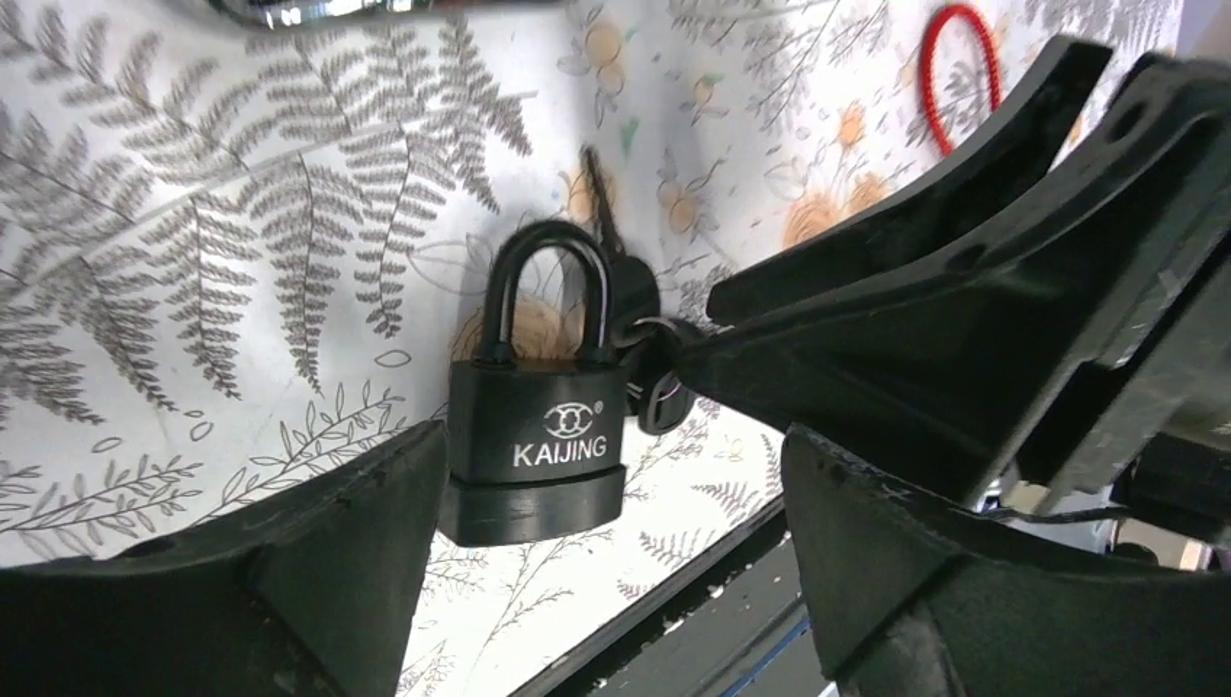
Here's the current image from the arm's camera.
**Question:** Depth-wise, which is further back, the shackle or the key at (x=635, y=283)?
**Answer:** the key

**Question:** I need the width of the black KAIJING padlock at (x=536, y=407).
**Answer:** 5.1 centimeters

**Question:** Can you tell how far the black KAIJING padlock at (x=536, y=407) is from the camera?
**Answer:** 16.6 centimeters

